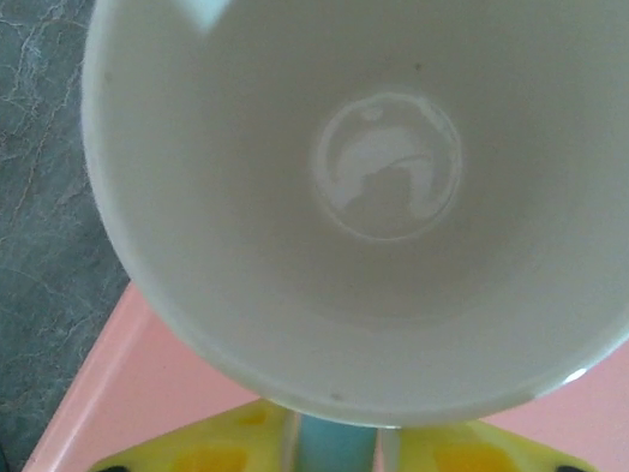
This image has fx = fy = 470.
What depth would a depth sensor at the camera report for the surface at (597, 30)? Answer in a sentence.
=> It's about 7.2cm away.
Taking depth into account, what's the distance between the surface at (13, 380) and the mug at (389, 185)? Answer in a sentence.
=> The distance is about 16.8cm.
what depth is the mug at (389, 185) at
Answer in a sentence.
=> I'd estimate 13.3cm.
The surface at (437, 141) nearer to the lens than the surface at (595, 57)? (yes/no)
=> no
